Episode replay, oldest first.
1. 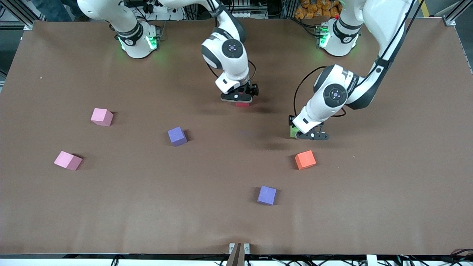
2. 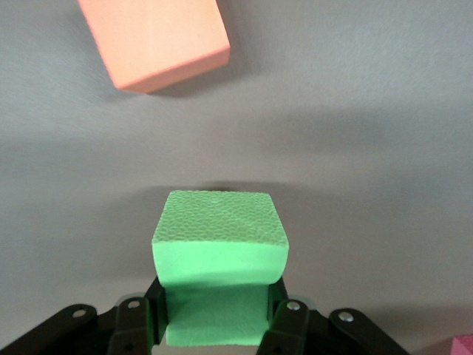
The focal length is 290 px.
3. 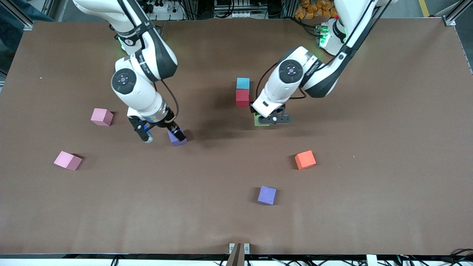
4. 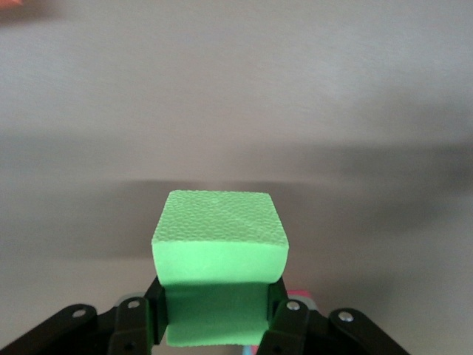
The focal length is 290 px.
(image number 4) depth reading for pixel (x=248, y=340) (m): 0.138
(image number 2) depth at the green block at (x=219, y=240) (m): 0.123
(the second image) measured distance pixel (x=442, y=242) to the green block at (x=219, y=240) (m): 0.224
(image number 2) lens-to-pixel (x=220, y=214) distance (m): 0.147
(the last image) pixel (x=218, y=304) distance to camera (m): 0.130
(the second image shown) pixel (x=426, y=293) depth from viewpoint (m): 0.258
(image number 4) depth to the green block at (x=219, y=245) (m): 0.121
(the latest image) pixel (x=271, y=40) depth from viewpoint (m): 0.244
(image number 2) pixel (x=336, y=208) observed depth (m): 0.232
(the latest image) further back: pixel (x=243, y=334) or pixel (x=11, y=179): pixel (x=11, y=179)
